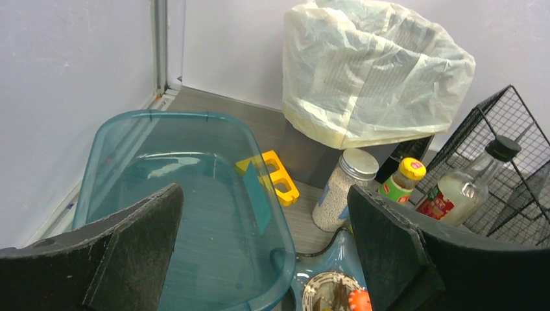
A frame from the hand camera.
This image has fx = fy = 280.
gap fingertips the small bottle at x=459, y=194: 36 centimeters
